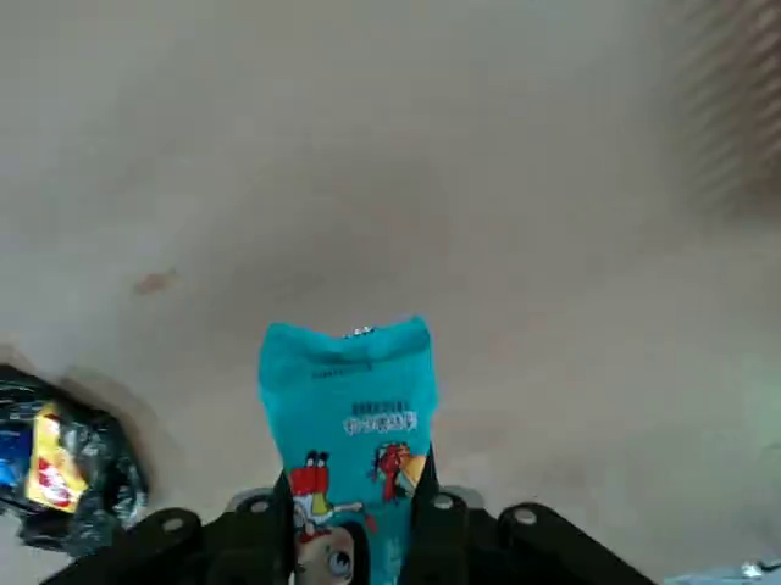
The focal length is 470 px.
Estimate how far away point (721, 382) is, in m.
0.51
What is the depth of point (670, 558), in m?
0.66
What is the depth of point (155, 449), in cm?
67.9
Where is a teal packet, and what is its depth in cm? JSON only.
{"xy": [350, 401], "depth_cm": 12.5}
